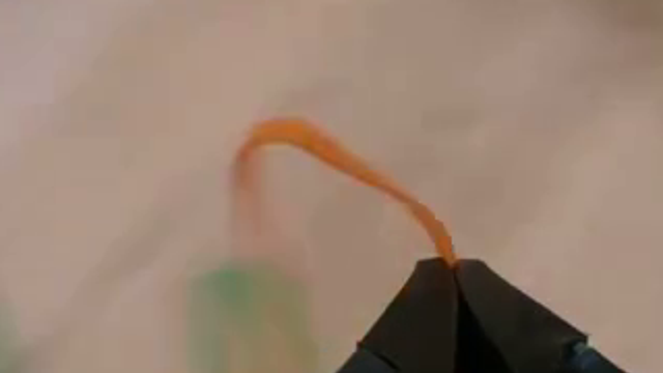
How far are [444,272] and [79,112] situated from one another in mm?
151

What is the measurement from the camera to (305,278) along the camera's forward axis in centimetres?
20.9

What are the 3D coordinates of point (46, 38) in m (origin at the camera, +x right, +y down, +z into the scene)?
(-0.087, -0.046, 0.215)

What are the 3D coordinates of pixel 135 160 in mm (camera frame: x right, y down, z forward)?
(-59, -8, 212)

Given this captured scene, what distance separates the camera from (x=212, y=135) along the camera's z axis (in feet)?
0.696

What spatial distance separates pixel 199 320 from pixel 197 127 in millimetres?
59

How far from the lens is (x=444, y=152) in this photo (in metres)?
0.211

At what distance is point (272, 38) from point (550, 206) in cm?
10.3

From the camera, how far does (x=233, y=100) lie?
21.3 cm

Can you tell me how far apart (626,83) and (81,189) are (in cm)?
17.6

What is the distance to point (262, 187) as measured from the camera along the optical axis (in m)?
0.211

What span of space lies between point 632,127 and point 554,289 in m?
0.059

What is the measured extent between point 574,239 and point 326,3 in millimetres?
110

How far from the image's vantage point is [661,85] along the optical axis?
0.212m

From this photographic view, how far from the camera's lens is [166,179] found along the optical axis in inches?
8.32

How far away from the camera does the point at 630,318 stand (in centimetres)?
20.7

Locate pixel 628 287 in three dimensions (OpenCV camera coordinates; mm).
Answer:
(95, 32, 208)

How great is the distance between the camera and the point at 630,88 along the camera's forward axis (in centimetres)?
21.2
